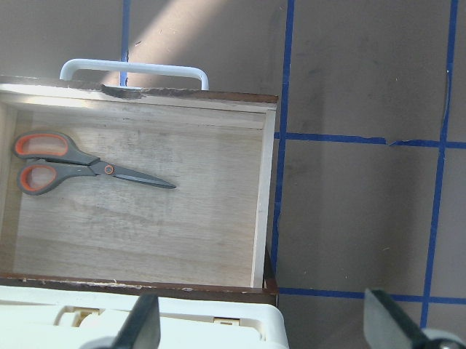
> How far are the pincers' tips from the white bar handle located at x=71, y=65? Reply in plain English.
Close to 13.2 inches.
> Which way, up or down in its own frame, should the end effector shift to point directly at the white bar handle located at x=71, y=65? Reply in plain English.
Shift up.
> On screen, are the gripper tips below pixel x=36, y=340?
No.
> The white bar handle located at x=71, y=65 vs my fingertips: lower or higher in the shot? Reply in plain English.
In the shot, the white bar handle located at x=71, y=65 appears higher than the fingertips.
